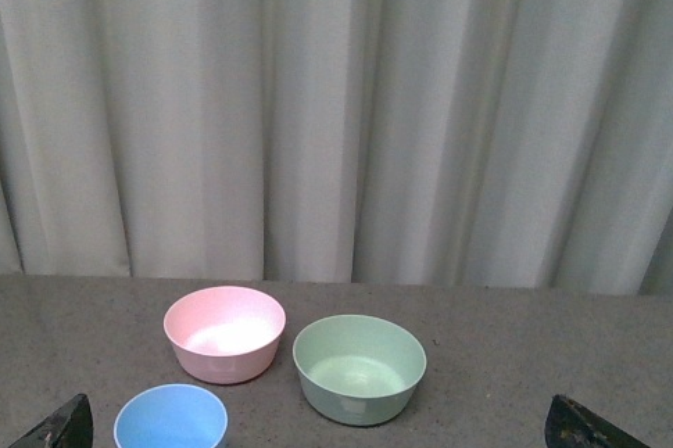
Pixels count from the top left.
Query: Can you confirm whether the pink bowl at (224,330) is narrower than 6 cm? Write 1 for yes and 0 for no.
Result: 0
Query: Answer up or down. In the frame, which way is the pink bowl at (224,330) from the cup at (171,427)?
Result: Up.
